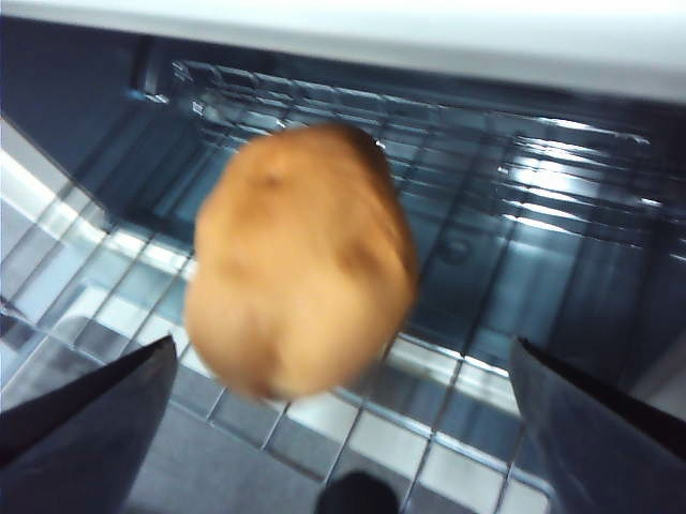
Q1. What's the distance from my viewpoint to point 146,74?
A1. Point 146,74 is at a depth of 279 millimeters.

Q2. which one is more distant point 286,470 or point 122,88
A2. Depth comparison of point 286,470 and point 122,88: the farther is point 122,88.

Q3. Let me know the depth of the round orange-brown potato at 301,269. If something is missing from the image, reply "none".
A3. The scene depth at the round orange-brown potato at 301,269 is 124 millimeters.

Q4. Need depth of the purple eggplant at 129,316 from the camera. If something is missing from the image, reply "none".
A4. none

